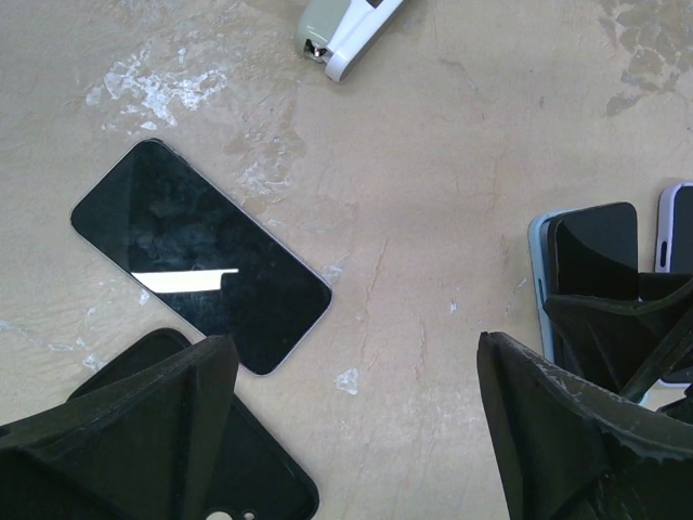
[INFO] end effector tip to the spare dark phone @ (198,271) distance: 159 mm.
